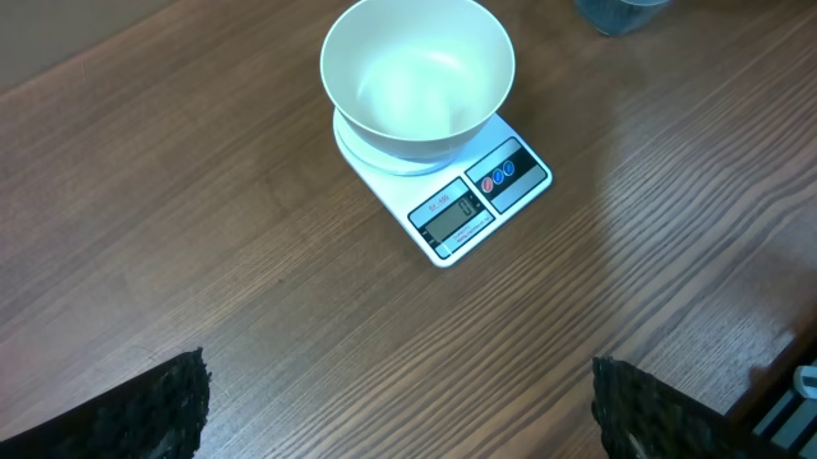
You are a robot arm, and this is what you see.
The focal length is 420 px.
[request] How far is the small white scale near (455, 198) displaced sideways from the gripper fingers?
[reply] right: 4.4 cm
[request] How far is the white bowl near (418, 64) displaced sideways from the gripper fingers?
[reply] right: 0.9 cm
[request] In this wrist-cam shot, should you move up or down to point straight at the white bowl near (418, 64)?
[reply] up
[request] The small white scale near (455, 198) is how far from the camera?
[reply] 39.7 cm
[request] How far to go forward till I'm level with the white bowl near (418, 64)?
[reply] 38.5 cm
